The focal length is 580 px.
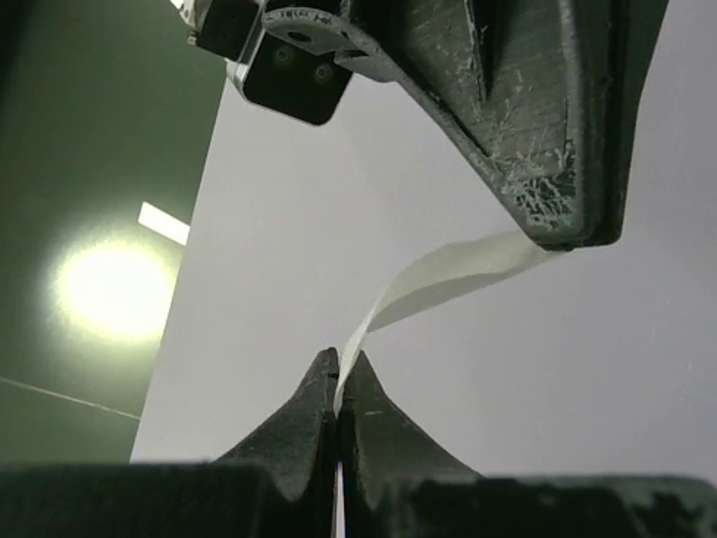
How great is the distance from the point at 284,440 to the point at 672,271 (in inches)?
27.24

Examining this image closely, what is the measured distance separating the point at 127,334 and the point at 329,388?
5.086ft

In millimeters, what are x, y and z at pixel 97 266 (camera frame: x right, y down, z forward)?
(-740, -6, 1617)

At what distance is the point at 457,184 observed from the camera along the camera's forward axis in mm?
799

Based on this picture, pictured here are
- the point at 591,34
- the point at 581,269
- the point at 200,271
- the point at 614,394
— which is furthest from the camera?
the point at 200,271

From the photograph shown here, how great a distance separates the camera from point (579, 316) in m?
0.694

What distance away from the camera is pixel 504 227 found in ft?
2.480

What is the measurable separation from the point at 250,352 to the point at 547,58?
2.600 feet

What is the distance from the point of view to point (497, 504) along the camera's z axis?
0.032m

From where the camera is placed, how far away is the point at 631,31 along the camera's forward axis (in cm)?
11.0

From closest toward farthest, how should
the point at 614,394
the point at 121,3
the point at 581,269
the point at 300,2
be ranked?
the point at 300,2 < the point at 614,394 < the point at 581,269 < the point at 121,3

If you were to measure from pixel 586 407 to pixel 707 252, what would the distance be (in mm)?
224

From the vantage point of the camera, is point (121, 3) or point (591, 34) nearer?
point (591, 34)

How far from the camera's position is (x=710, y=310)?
2.105ft

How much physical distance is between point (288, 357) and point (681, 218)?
53.6 cm

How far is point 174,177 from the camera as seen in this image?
1602 mm

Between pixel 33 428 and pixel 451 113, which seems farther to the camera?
pixel 33 428

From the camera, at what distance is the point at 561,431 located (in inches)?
26.26

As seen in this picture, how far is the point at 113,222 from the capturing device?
163.6cm

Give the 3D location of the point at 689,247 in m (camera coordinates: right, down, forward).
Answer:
(0.382, -0.024, 0.667)

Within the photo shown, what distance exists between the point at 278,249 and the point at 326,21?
746mm

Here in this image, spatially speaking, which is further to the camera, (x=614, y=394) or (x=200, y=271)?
(x=200, y=271)

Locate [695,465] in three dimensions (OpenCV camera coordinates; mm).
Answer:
(360, 209, 608)
